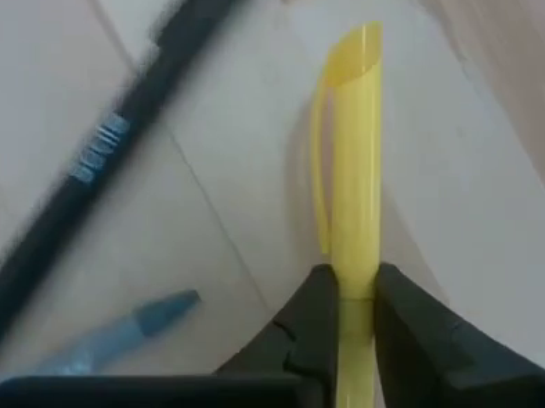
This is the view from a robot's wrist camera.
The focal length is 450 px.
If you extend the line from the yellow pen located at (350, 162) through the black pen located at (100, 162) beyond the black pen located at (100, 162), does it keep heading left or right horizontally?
Left.
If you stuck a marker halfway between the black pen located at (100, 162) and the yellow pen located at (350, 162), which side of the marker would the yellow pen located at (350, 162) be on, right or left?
Right.
